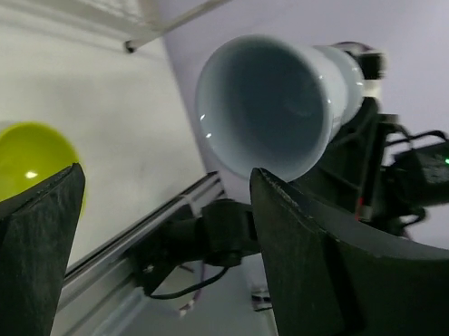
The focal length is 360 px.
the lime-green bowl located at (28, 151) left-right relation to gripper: Left.
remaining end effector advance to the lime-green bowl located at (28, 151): 126mm.
